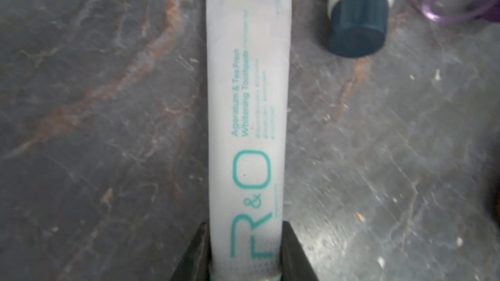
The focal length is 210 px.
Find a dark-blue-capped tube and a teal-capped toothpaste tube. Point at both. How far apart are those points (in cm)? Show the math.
Dark-blue-capped tube: pixel (359, 8), depth: about 10.1 cm
Teal-capped toothpaste tube: pixel (247, 83), depth: about 8.9 cm
Difference in the image plane: about 6.5 cm
Depth difference = 10.1 - 8.9 = 1.2 cm
Distance = sqrt(difference in the image plane^2 + depth difference^2) = sqrt(6.5^2 + 1.2^2) = 6.6 cm
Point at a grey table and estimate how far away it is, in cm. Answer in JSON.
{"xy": [69, 132], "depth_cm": 9.9}
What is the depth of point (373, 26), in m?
0.10
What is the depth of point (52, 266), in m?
0.09
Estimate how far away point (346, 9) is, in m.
0.10
